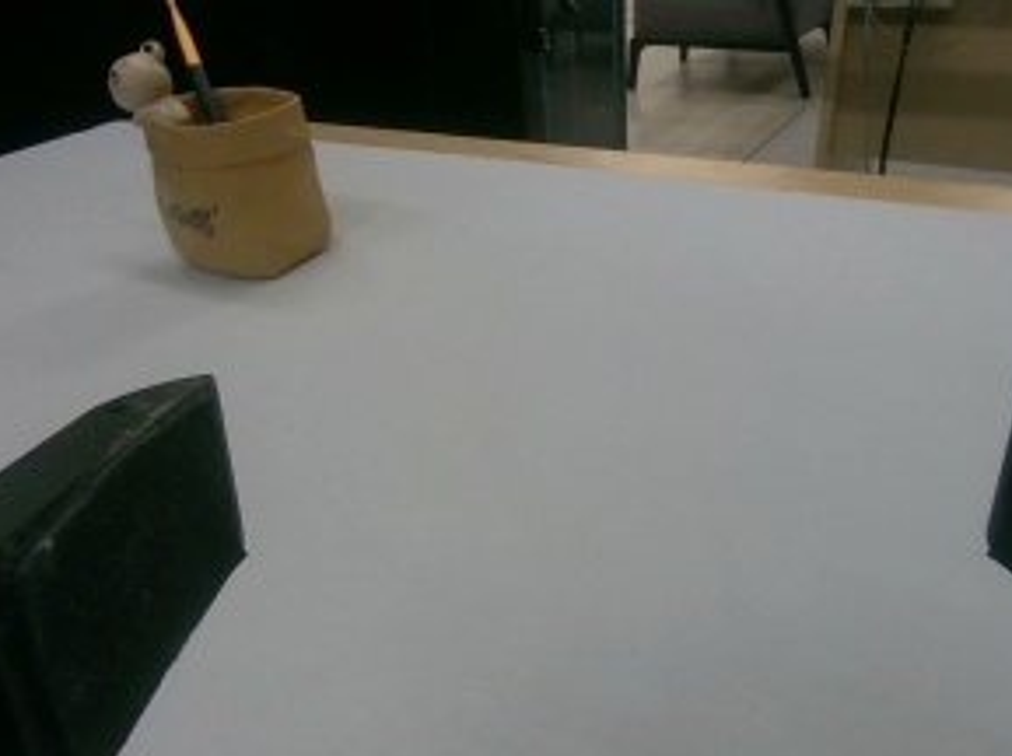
What's the as-the-crow-flies distance from the cup located at (243, 204) to the pencil located at (197, 68)?
Answer: around 3.3 inches
Looking at the cup, how wide is it?
Answer: around 3.2 inches
